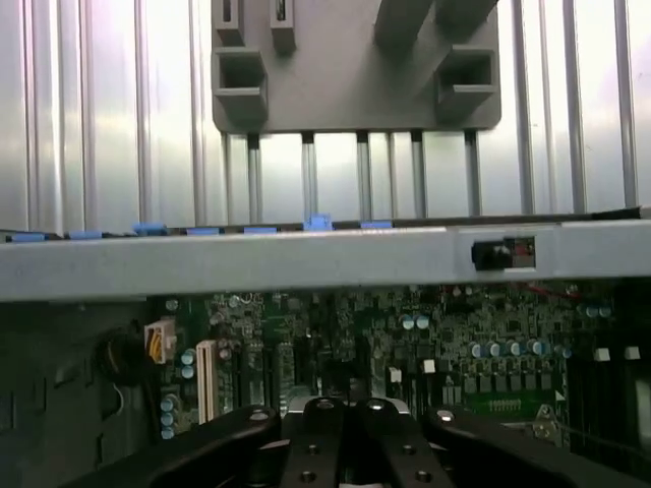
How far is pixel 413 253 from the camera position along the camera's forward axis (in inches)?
4.71

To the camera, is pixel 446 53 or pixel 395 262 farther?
pixel 446 53

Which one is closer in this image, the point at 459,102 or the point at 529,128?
the point at 459,102

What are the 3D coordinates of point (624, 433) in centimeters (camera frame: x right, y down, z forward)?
(20.3, 12.5, 26.8)

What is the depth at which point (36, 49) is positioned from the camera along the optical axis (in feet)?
0.926

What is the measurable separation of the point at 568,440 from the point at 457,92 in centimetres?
24.4

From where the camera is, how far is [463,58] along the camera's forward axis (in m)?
0.256

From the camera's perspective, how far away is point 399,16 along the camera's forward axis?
26.0 cm

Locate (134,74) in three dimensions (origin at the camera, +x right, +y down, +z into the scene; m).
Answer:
(-0.137, -0.125, 0.285)

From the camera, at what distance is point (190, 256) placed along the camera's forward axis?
0.118 metres

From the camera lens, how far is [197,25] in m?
0.289

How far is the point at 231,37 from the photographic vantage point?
267 millimetres

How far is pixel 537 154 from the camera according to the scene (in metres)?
0.295

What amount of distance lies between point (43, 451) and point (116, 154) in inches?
7.68

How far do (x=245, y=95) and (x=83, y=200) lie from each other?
14.0cm

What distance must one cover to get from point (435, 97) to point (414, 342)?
17.5 cm

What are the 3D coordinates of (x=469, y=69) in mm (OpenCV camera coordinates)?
(98, -121, 269)

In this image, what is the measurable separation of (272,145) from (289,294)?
10.8 cm

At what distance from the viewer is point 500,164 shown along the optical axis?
295mm

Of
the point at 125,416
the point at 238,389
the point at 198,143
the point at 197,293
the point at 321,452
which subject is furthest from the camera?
the point at 198,143

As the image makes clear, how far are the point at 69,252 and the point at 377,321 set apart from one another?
19.4 centimetres

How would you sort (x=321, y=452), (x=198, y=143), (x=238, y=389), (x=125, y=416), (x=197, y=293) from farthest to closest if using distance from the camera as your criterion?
(x=198, y=143) > (x=238, y=389) > (x=125, y=416) > (x=197, y=293) > (x=321, y=452)
